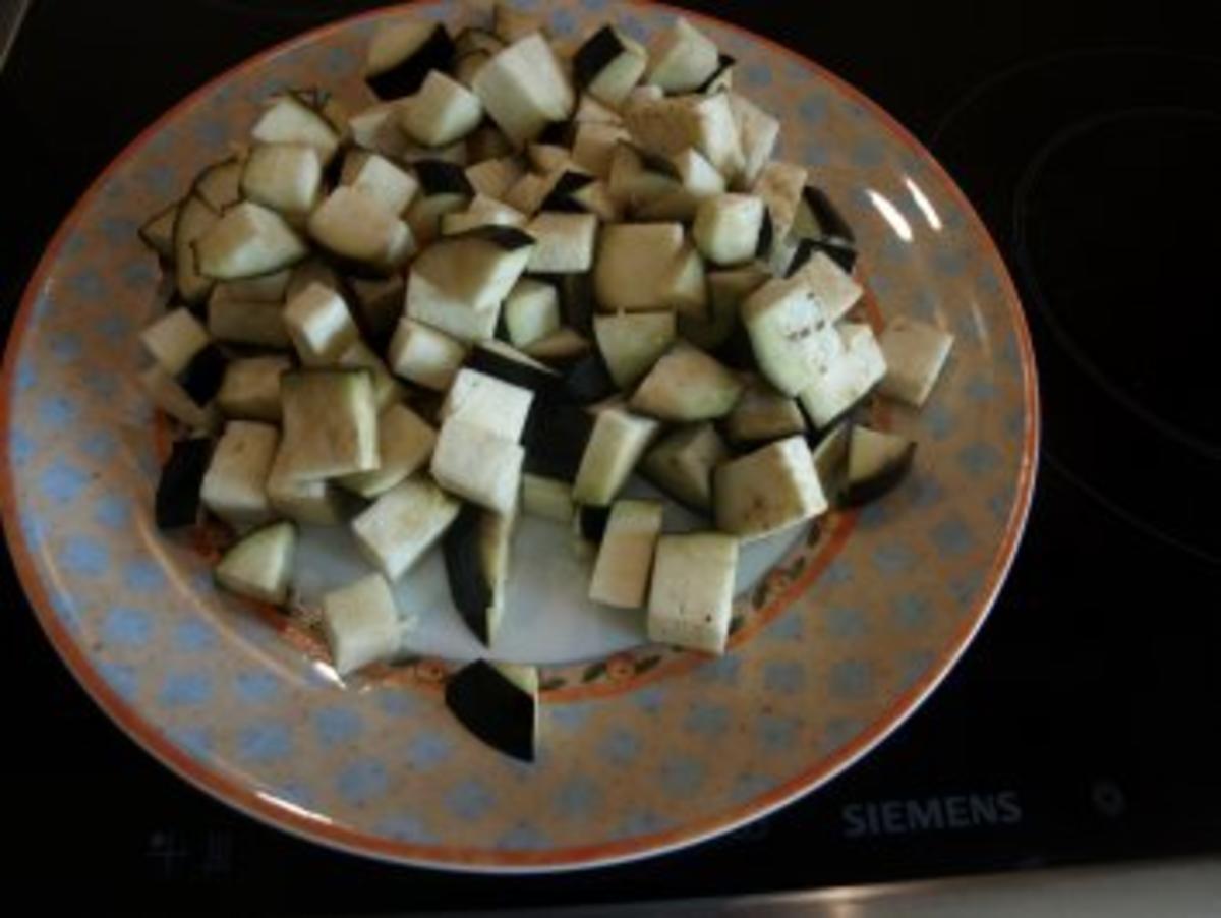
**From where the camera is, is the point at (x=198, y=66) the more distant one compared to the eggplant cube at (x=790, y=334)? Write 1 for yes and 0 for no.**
1

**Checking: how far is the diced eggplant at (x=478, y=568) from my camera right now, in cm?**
Around 45.7 cm.

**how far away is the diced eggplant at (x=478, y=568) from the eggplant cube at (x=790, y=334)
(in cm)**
Best guess: 10.0 cm.

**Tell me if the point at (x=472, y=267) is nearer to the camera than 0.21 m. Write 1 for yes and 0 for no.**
0

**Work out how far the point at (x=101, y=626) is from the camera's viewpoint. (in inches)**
Depth: 17.6 in.

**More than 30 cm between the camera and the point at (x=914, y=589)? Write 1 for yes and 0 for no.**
1

